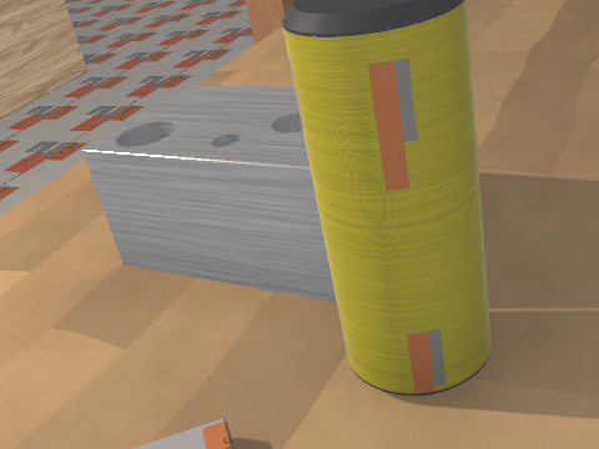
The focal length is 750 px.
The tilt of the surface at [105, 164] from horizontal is 90 degrees.
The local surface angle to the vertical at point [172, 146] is 90 degrees.
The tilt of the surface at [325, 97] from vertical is 0 degrees.
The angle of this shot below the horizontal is 28 degrees.
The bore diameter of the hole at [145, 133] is 1.1 in.
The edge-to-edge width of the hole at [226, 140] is 0.5 in.
